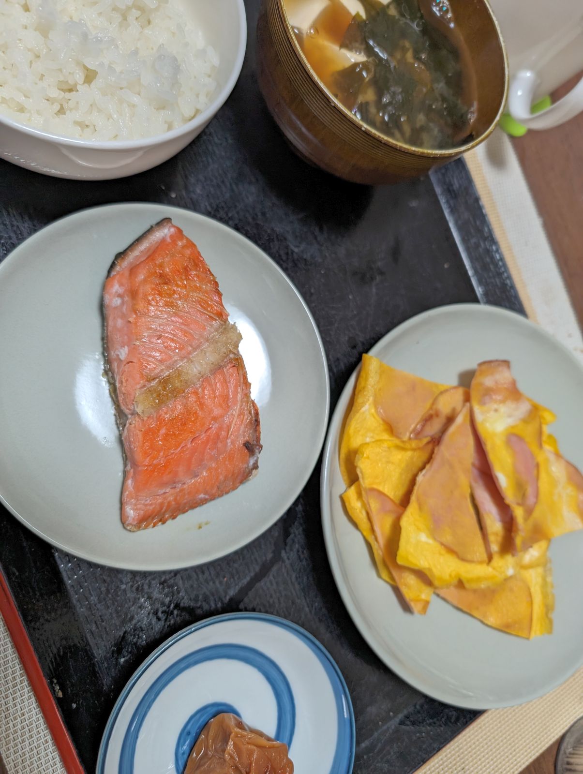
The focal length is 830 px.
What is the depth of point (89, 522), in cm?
35.8
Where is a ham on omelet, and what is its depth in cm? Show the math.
Position in the image: (458, 492)
Edges: (367, 355), (549, 632)
Span in pixels = √((549 − 367)² + (632 − 355)²) = 331 px
Physical span ≈ 16.5 cm
Distance = focal length × physical span / span in pixels = 830 × 16.5 / 331 = 41.4 cm
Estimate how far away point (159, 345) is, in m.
0.37
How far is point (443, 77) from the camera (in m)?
0.38
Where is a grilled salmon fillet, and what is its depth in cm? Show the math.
Position in the image: (175, 381)
Edges: (158, 223), (189, 509)
Span in pixels = √((189 − 158)² + (509 − 223)²) = 288 px
Physical span ≈ 12.7 cm
Distance = focal length × physical span / span in pixels = 830 × 12.7 / 288 = 36.6 cm
